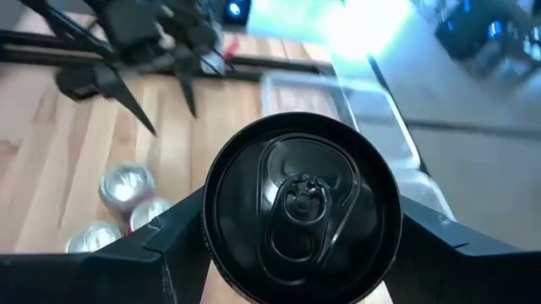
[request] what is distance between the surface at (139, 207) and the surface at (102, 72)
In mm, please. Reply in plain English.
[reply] The distance from the surface at (139, 207) to the surface at (102, 72) is 167 mm.
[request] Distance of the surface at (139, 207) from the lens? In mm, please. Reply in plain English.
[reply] Measured from the camera, the surface at (139, 207) is 339 mm away.
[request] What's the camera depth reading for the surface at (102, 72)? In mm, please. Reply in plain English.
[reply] The distance from the camera to the surface at (102, 72) comes out to 317 mm.
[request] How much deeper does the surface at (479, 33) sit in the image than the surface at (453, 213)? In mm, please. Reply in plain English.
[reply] The difference in camera distance, the surface at (479, 33) minus the surface at (453, 213), is 869 mm.
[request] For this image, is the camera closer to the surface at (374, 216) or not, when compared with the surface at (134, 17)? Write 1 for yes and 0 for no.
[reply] 1
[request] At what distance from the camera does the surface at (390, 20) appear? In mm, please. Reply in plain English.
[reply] The distance from the camera to the surface at (390, 20) is 2812 mm.
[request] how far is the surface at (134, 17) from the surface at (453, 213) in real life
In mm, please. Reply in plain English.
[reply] Measured in 3D, the distance from the surface at (453, 213) to the surface at (134, 17) is 1869 mm.
